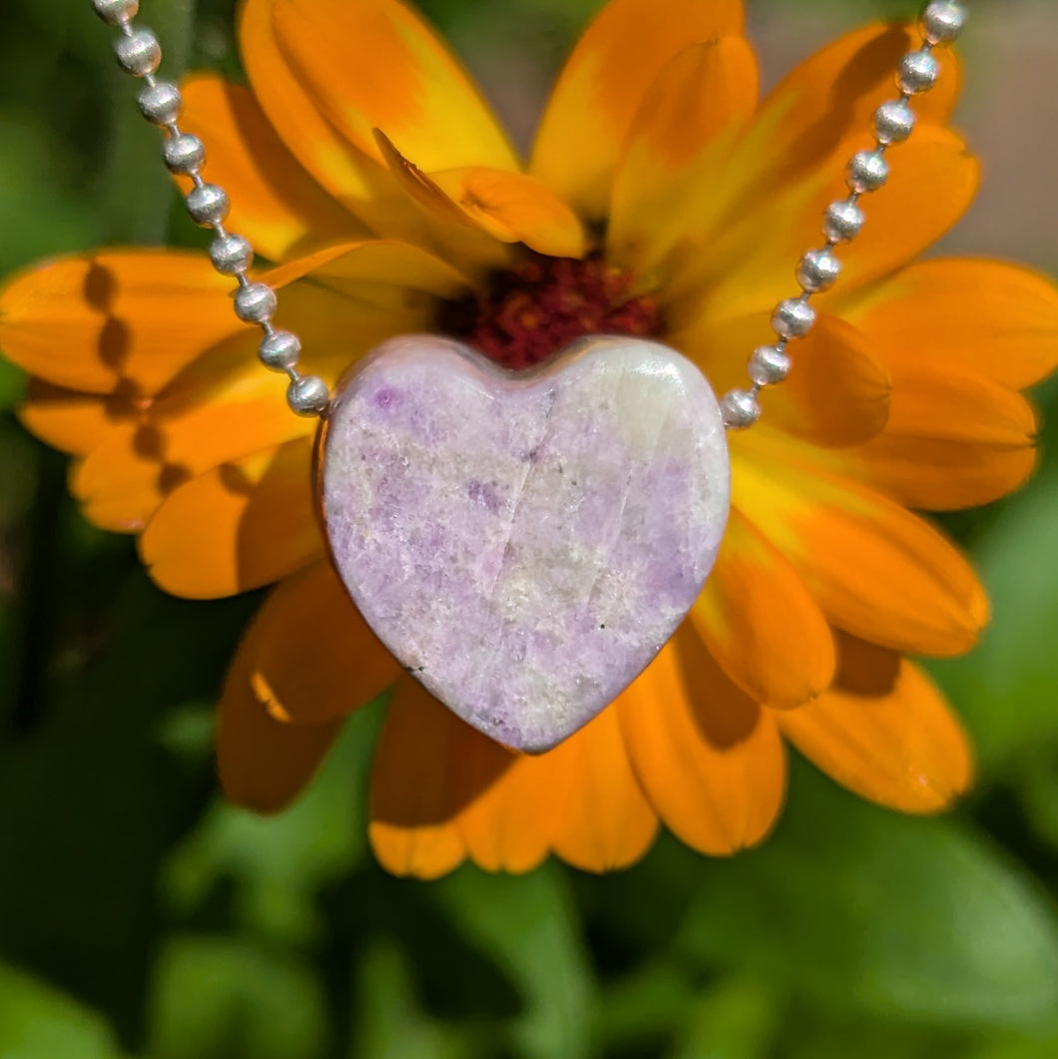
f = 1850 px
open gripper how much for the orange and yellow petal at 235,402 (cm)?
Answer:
0.6
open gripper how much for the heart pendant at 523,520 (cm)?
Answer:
2.0
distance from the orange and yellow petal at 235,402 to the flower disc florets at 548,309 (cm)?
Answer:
1.8
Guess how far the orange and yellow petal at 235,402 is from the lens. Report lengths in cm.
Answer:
10.2
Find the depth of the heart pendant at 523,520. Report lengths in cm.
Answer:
9.1
